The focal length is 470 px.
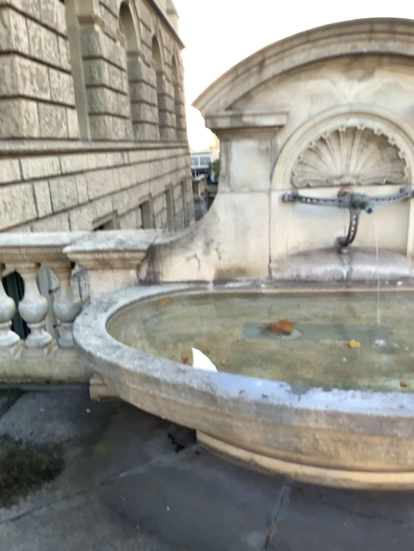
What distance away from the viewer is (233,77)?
2505 millimetres

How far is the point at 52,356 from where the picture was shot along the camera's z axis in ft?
11.2

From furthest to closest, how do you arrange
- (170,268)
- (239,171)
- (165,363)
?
(170,268) > (239,171) > (165,363)

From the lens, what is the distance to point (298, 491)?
225 cm

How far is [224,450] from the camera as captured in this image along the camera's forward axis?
253 cm

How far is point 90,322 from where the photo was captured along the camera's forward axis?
238cm

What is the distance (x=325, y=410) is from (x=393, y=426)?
22cm

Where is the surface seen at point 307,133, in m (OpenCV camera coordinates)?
(0.58, -0.82, 2.73)

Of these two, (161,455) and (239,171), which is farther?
(239,171)

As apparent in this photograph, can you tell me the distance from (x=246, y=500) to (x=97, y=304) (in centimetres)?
128

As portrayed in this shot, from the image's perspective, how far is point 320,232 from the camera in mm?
2943

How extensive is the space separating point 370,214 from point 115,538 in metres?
2.23

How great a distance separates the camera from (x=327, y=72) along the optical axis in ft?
8.50

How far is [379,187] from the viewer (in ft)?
9.21

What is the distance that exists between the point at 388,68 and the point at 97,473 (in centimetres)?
264

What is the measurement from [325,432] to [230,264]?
1468mm

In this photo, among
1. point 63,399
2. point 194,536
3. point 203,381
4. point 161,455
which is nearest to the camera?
point 203,381

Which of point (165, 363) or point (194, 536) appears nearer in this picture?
point (165, 363)

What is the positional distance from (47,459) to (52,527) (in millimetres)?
508

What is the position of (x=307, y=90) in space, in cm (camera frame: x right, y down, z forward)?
(56, -103, 263)

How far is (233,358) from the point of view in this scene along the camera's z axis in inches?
112

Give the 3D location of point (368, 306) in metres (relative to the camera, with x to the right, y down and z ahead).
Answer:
(0.99, 0.19, 2.92)

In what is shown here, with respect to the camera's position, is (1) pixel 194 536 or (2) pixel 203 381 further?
(1) pixel 194 536
